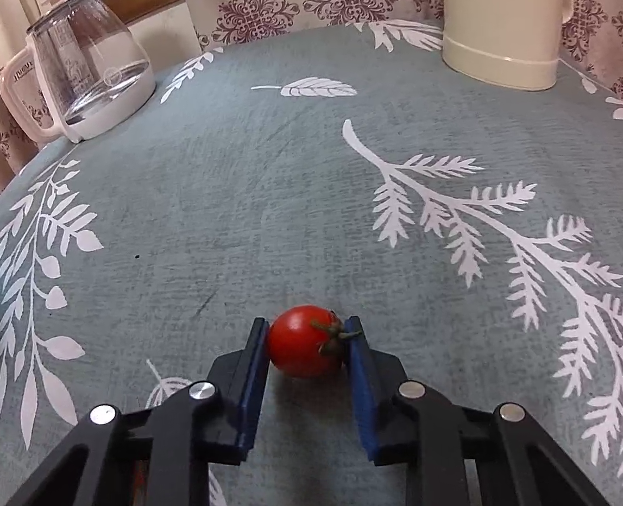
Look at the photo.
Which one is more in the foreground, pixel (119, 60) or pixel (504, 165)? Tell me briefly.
Between pixel (119, 60) and pixel (504, 165), the one closer to the camera is pixel (504, 165).
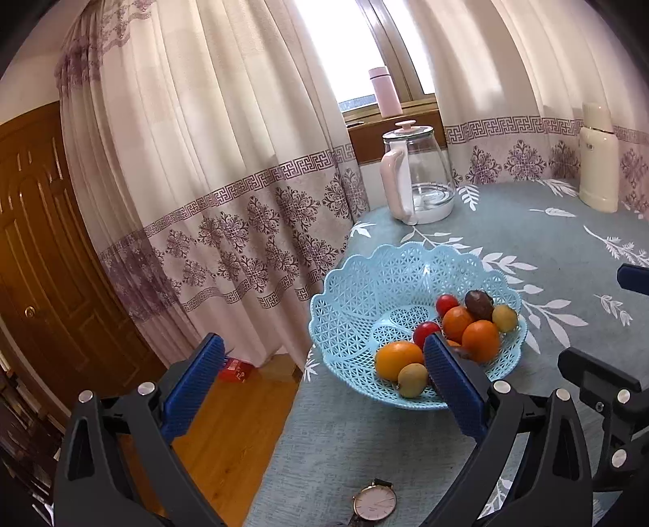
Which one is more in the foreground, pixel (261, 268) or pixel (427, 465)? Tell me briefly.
Between pixel (261, 268) and pixel (427, 465), the one closer to the camera is pixel (427, 465).
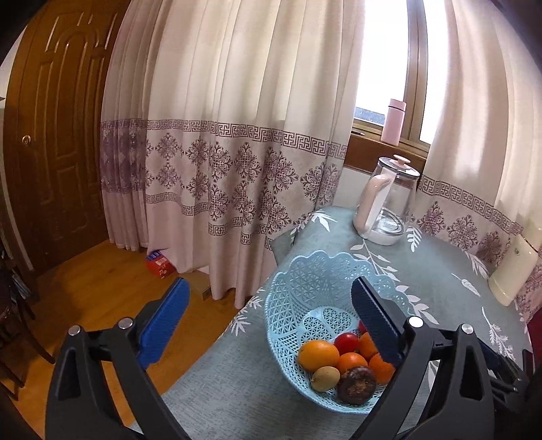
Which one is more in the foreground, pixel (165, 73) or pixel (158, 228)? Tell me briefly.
Between pixel (165, 73) and pixel (158, 228), the one closer to the camera is pixel (165, 73).
